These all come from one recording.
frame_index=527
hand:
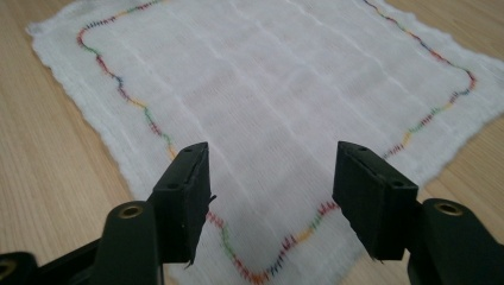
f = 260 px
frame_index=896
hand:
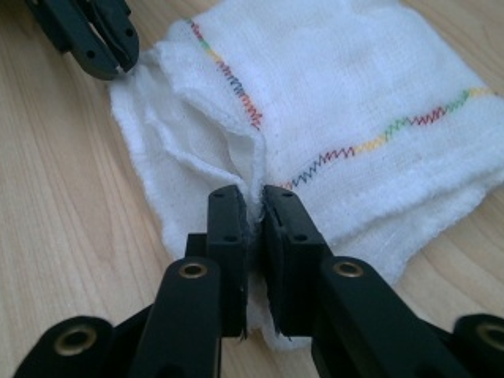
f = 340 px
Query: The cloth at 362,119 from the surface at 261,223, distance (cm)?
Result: 5.3 cm.
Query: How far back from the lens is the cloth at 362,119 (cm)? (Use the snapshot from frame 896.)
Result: 11.8 cm.
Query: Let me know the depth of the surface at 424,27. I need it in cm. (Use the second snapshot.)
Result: 14.8 cm.
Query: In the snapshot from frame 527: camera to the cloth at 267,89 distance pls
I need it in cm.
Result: 18.8 cm.
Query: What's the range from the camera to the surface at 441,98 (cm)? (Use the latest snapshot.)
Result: 12.8 cm.
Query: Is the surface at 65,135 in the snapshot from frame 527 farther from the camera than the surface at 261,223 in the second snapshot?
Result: Yes.
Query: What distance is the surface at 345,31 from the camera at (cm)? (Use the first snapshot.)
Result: 22.9 cm.
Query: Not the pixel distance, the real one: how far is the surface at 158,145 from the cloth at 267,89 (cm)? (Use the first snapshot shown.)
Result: 8.5 cm.
